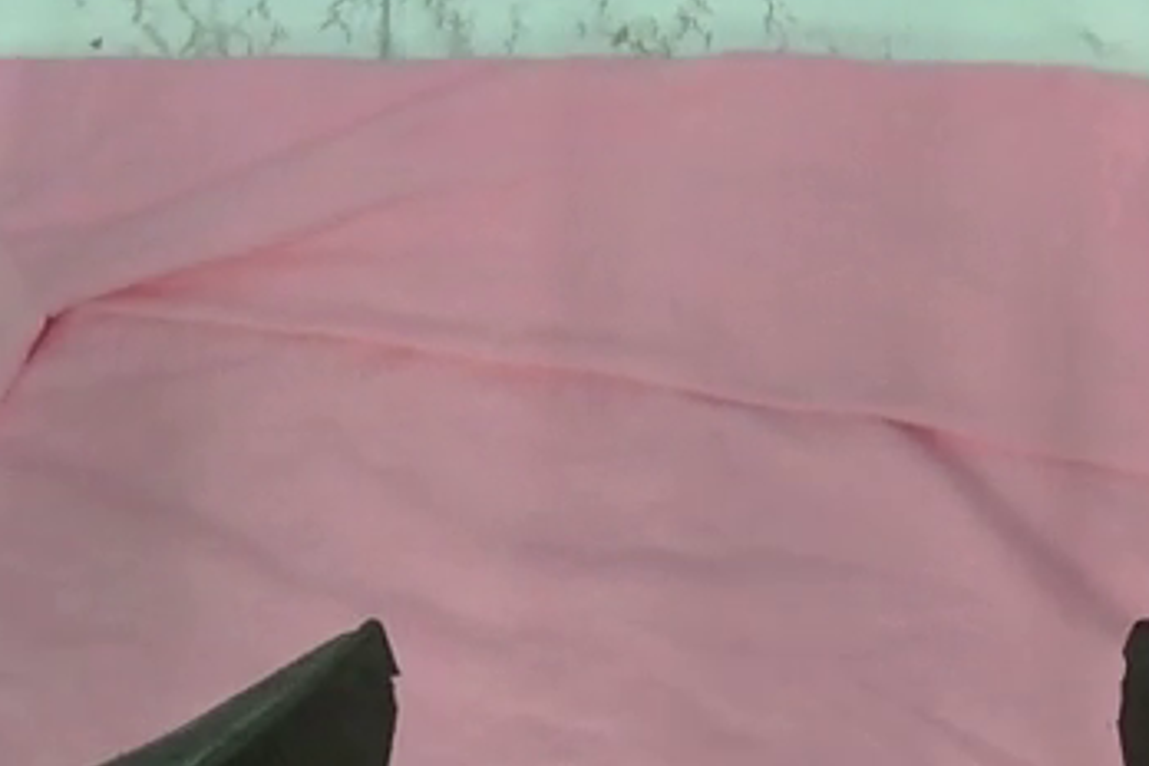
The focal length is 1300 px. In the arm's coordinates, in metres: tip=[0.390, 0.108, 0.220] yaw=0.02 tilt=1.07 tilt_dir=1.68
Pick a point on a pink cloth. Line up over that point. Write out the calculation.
Pink cloth: at (757, 424)
Spot straight below the gripper: (887, 712)
Gap right in the image: about -0.034 m
Gap up in the image: about 0.081 m
Image right, in the arm's axes = (cos(yaw), sin(yaw)) = (cos(0.02), sin(0.02)) = (1.000, 0.020)
Image up, in the arm's axes = (-sin(yaw), cos(yaw)) = (-0.020, 1.000)
Move = gap right * image right + gap up * image up = -0.034 * (1.000, 0.020) + 0.081 * (-0.020, 1.000) = (-0.036, 0.080) m
Goal = tip + move = (0.390, 0.108) + (-0.036, 0.080) = (0.354, 0.188) m
Distance to move = sqrt((-0.036)^2 + 0.080^2) = 0.088 m
Lined up before moving (within 0.02 m)? 0.088 >= 0.02, so no
